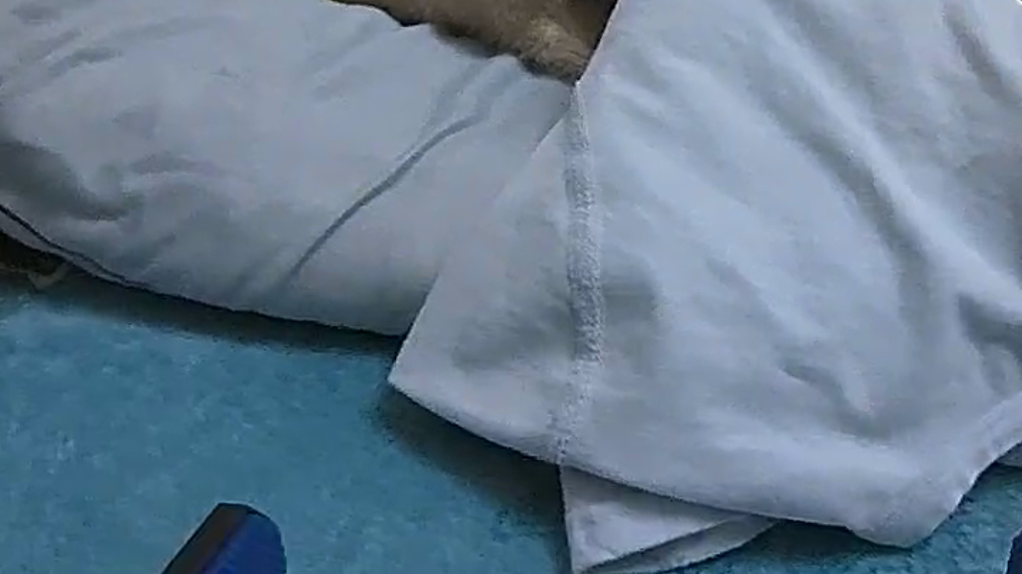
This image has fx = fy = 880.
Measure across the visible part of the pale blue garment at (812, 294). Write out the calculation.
True span: about 15.0 cm
Edge pixels: (590, 67), (983, 469)
Apparent span = sqrt((983 - 590)^2 + (469 - 67)^2) = 562 px
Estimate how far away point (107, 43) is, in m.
0.240
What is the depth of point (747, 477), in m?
0.189
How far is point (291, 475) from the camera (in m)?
0.200
